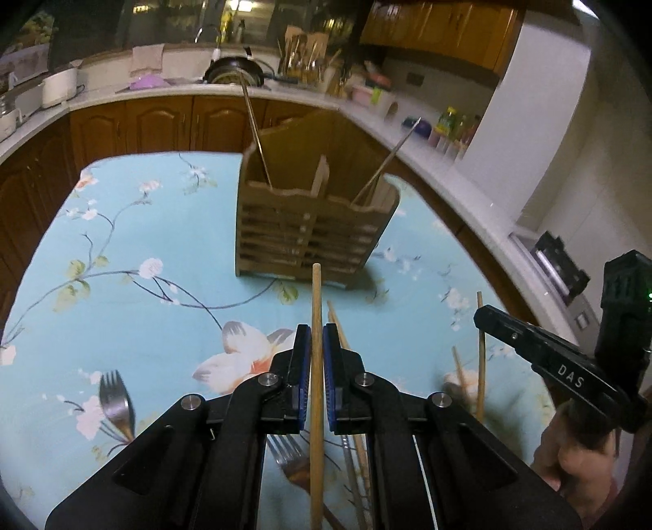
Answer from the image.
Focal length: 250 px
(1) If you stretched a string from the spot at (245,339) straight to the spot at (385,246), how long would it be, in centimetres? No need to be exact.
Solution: 26 cm
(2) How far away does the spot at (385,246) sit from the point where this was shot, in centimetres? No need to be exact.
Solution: 39 cm
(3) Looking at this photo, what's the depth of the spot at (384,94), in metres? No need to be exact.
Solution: 1.07 m
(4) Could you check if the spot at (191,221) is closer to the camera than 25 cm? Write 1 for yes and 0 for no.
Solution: 0
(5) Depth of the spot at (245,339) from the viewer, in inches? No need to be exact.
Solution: 9 in
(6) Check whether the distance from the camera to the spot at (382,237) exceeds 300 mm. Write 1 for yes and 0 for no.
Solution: 1
